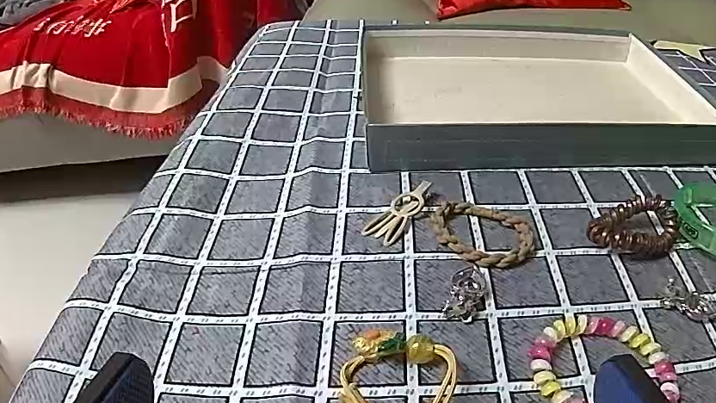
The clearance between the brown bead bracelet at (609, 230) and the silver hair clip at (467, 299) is 2.7 inches.
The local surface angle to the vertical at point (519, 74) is 90°.
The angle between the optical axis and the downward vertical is 54°.
